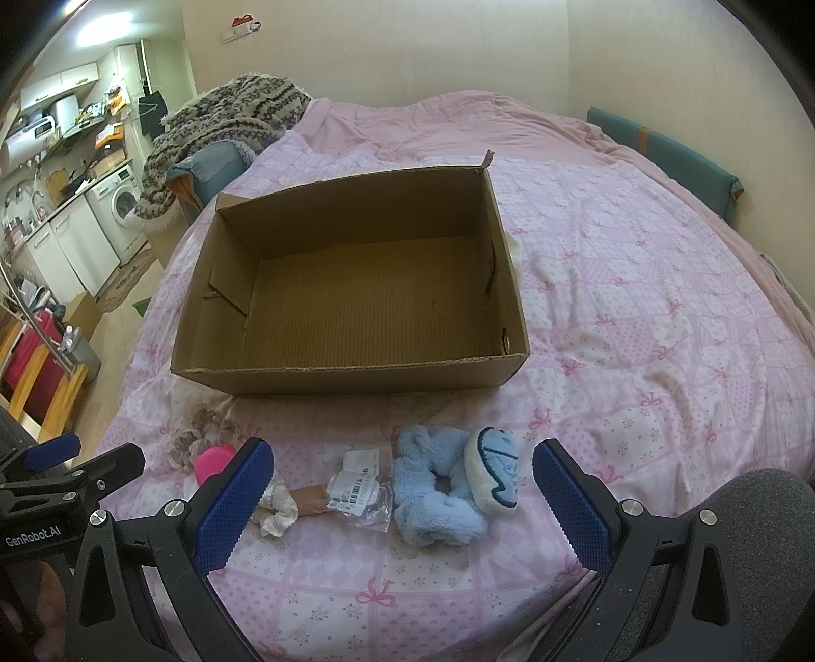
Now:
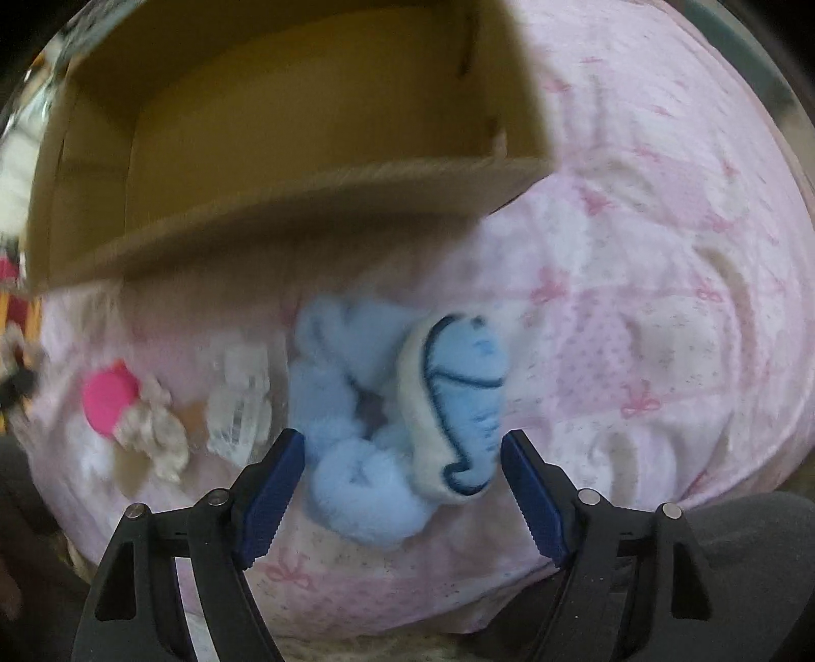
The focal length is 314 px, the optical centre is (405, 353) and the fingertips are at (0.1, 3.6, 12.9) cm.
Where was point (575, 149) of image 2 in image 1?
[557, 333]
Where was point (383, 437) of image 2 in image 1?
[453, 494]
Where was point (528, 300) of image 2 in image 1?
[528, 428]
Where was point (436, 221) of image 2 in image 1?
[473, 390]
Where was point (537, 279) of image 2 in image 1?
[532, 416]
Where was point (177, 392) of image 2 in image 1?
[291, 481]
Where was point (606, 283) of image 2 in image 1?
[576, 412]
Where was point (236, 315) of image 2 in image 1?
[347, 435]
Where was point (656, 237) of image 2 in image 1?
[610, 377]
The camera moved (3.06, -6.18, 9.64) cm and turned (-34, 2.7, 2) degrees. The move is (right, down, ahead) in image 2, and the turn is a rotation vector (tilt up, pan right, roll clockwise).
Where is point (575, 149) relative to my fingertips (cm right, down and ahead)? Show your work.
Same point in image 1: (557, 333)
Lens distortion: too large to triangulate
Estimated depth ≈ 16.1 cm
Right of the camera ≈ 11.9 cm
Down from the camera ≈ -14.2 cm
Offset = (right, down, depth) - fingertips = (11.9, -14.2, 16.1) - (0.1, 3.6, 12.9) = (11.8, -17.8, 3.2) cm
Is that point where the fingertips would close? no
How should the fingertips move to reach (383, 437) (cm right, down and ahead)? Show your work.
Same point in image 1: (453, 494)
Lens distortion: too large to triangulate
Estimated depth ≈ 11.0 cm
Right of the camera = (x - centre x) · depth / focal length = (383 - 405) · 11.0 / 314 = -0.8 cm
Down from the camera = (y - centre y) · depth / focal length = (437 - 353) · 11.0 / 314 = 2.9 cm
Offset = (right, down, depth) - fingertips = (-0.8, 2.9, 11.0) - (0.1, 3.6, 12.9) = (-0.9, -0.7, -1.9) cm
Is that point where the fingertips would close? maybe
